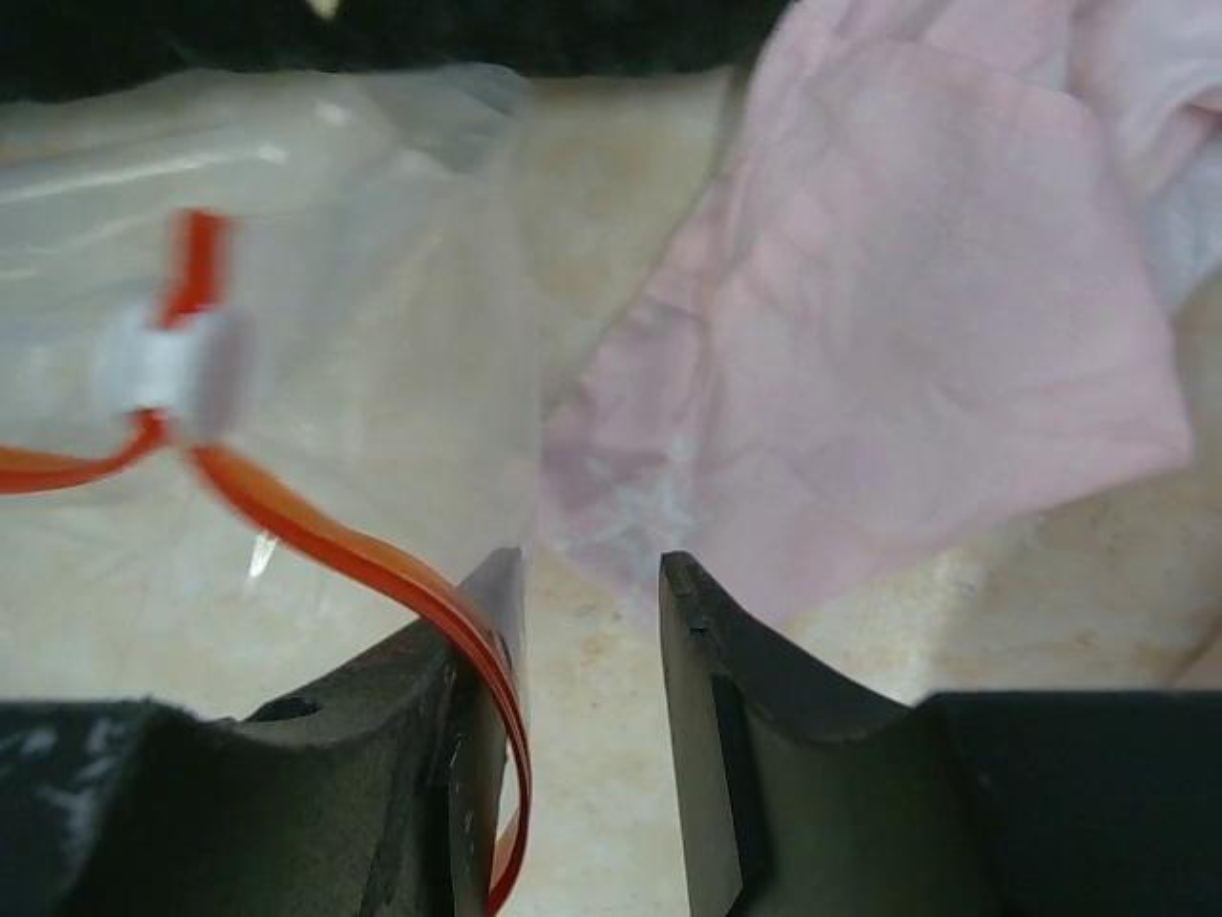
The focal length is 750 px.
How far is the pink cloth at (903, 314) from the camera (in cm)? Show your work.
Physical size ≈ 16.9 cm
Endpoints: (625, 314), (1169, 314)
Size in pixels = 1169 - 625 = 544 px
Distance from the camera = focal length · physical size / size in pixels = 750 · 16.9 / 544 = 23.3 cm
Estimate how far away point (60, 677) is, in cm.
33.2
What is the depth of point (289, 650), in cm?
31.4
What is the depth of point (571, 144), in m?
0.29
